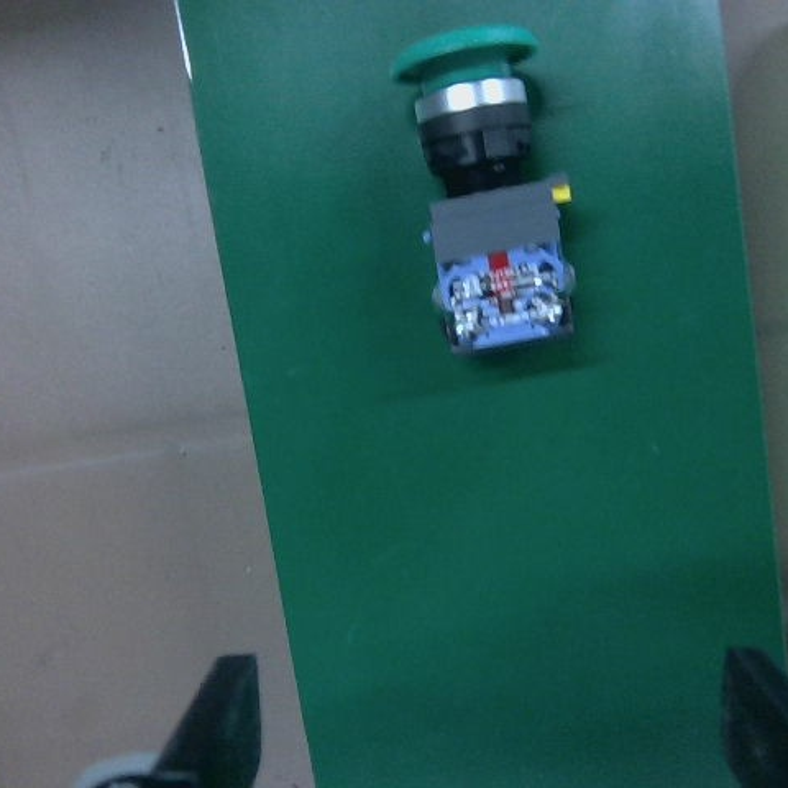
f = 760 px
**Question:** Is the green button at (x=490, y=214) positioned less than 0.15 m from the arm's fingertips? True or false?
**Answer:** True.

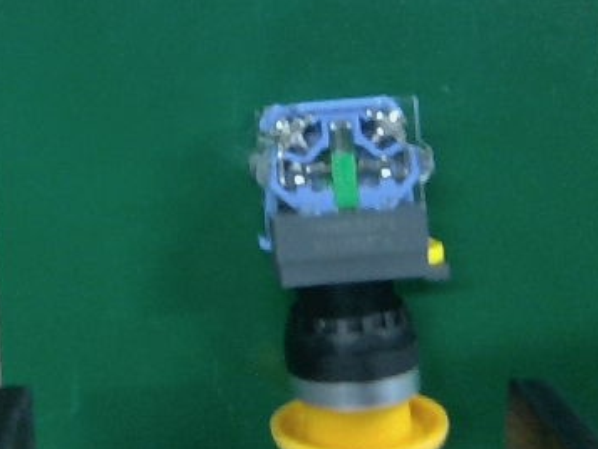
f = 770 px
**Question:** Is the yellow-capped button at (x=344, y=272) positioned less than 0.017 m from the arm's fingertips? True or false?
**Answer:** False.

